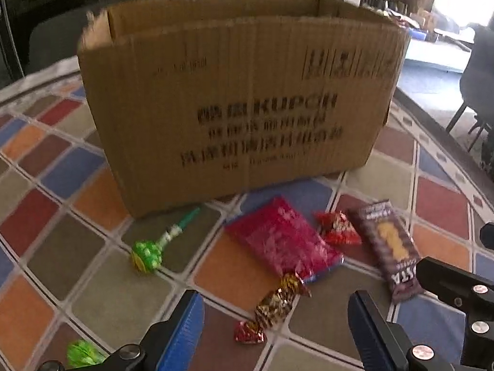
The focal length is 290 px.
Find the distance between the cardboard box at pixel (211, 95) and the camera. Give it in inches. 6.6 inches
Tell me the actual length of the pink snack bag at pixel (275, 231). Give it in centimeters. 7.5 centimeters
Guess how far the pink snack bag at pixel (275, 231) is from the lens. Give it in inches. 8.7 inches
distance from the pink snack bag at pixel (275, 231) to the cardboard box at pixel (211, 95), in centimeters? 10.8 centimeters
